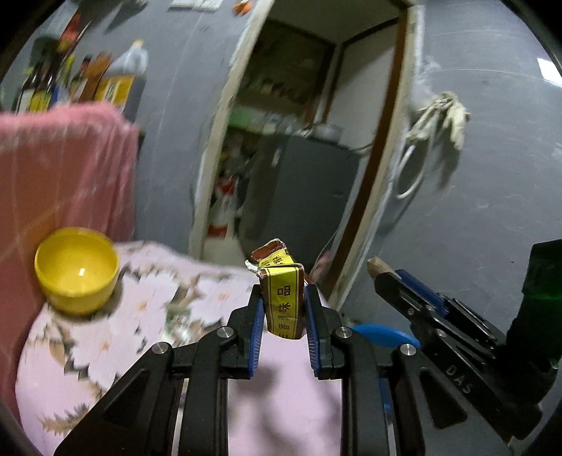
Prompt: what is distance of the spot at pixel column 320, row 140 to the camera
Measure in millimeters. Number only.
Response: 1160

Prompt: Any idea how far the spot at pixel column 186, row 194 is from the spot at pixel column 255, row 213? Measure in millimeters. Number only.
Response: 722

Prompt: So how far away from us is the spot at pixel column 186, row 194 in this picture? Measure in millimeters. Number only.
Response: 639

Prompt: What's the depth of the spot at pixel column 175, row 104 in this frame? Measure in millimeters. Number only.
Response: 502

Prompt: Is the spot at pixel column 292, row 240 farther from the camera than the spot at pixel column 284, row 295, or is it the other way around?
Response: spot at pixel column 292, row 240

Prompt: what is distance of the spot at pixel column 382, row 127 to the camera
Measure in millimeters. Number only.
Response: 846

